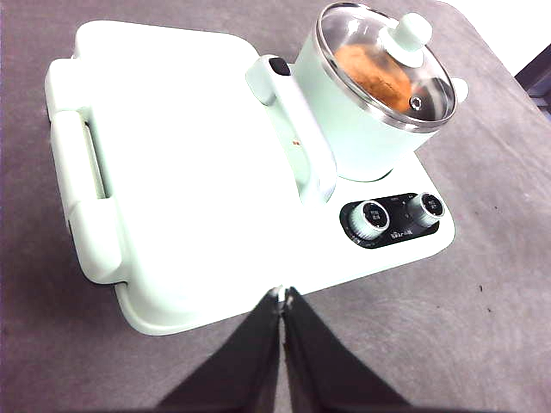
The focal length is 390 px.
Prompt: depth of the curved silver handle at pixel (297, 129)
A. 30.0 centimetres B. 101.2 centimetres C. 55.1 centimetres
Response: A

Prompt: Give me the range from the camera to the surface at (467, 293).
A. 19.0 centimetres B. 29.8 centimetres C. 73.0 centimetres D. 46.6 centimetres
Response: D

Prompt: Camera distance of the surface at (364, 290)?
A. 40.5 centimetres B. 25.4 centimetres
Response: A

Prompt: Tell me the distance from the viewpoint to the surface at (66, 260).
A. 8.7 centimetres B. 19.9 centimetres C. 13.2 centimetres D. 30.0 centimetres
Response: D

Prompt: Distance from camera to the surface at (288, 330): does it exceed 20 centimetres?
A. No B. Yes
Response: A

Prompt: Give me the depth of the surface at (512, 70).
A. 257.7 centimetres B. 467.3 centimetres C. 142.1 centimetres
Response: C

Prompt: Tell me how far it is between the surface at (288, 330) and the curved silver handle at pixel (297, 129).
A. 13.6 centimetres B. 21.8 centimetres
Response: B

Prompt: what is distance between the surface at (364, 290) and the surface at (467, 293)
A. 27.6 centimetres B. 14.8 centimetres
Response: B

